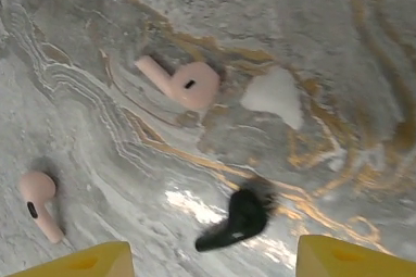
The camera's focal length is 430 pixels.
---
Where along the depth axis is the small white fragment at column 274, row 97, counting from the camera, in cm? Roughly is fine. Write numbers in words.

Fourteen centimetres

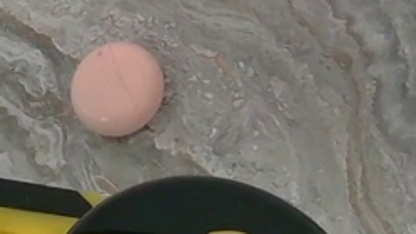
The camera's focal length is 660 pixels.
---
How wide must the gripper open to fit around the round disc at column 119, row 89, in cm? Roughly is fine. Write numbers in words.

Five centimetres

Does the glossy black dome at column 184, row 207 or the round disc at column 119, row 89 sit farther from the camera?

The round disc

